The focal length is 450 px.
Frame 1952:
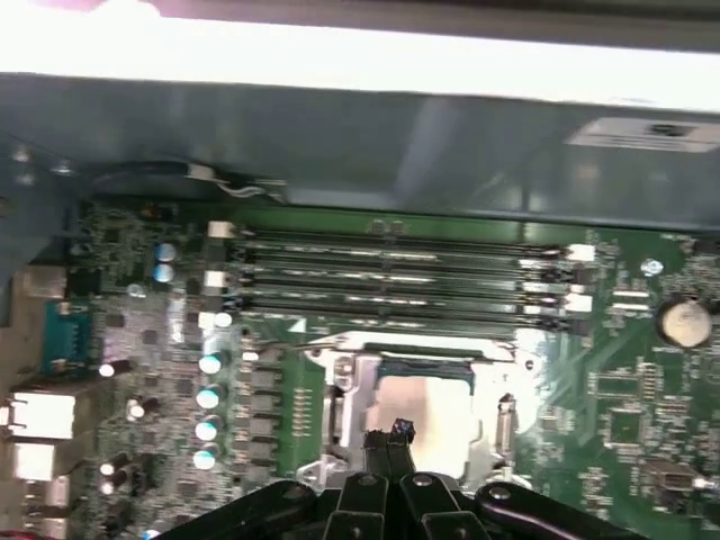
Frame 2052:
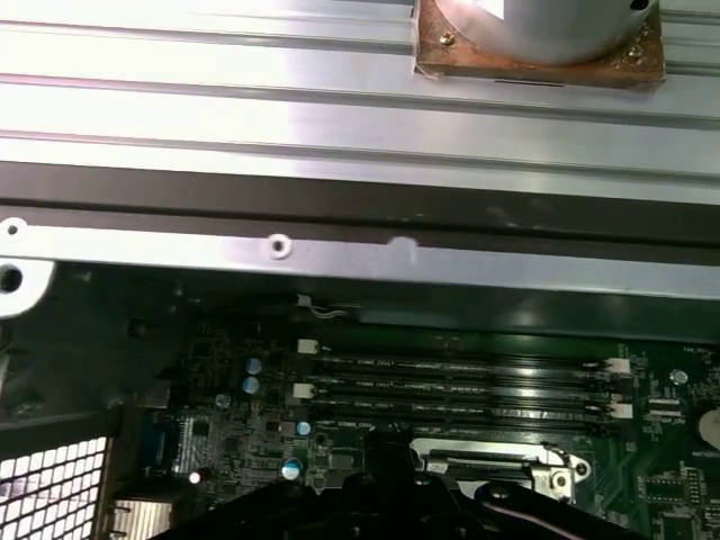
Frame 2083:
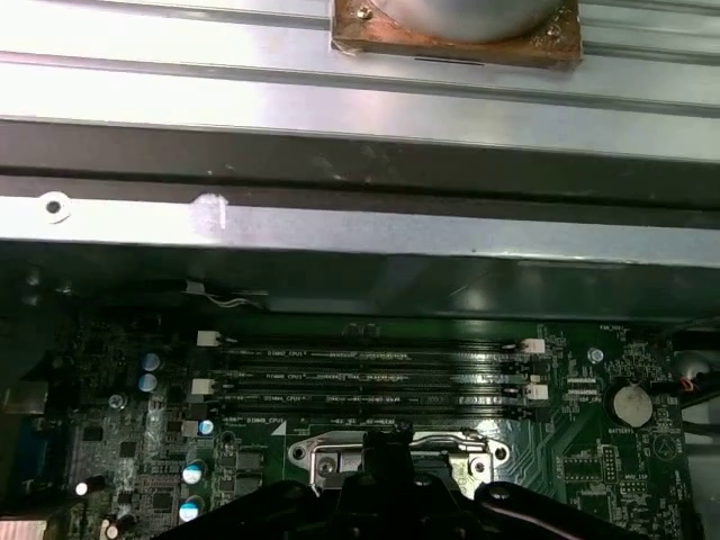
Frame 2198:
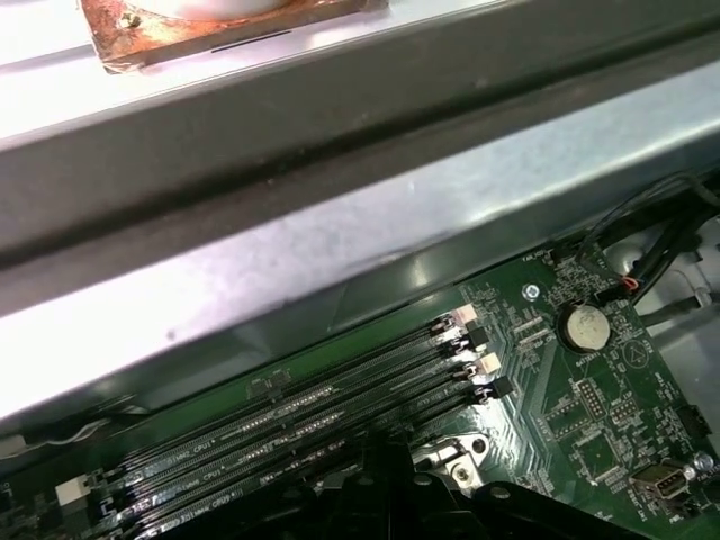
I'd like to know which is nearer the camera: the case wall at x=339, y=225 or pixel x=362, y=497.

the case wall at x=339, y=225

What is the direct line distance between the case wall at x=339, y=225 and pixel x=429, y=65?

about 1.6 cm

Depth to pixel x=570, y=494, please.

about 17.9 cm

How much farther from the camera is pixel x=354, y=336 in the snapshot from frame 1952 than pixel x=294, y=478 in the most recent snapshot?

3.1 cm

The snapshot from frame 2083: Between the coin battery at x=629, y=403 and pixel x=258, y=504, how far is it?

about 19.3 cm

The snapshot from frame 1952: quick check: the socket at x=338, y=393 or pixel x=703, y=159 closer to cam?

pixel x=703, y=159

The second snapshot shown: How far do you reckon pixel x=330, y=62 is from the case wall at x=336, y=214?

about 23.3 cm

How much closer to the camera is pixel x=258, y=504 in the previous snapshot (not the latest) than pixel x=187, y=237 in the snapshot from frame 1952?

9.7 cm

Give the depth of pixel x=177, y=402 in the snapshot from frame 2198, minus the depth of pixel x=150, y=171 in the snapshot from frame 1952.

2.7 cm

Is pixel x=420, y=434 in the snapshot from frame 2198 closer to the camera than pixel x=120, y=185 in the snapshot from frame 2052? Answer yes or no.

no

